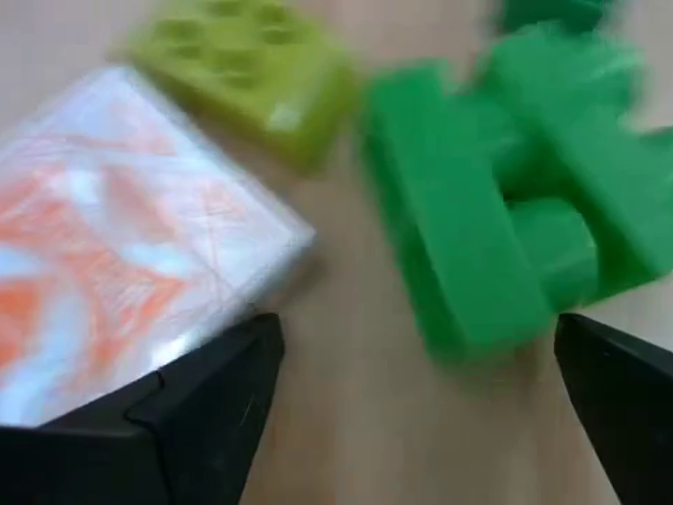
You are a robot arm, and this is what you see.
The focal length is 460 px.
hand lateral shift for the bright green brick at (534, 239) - 2cm right
